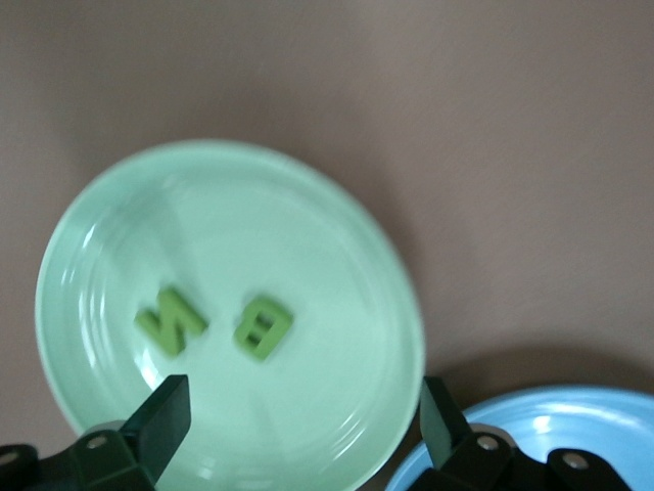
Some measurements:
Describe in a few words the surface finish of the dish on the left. Smooth and shiny
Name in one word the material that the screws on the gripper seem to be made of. Metal
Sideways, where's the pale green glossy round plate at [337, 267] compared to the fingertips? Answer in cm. Maybe 1.4 centimetres to the right.
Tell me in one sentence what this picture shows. A black two-fingered gripper is over a pale green plate holding two green letter-shaped pieces, with part of a blue plate beside it on a brownish-grey surface.
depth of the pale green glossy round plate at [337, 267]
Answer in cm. Close to 19.7 centimetres.
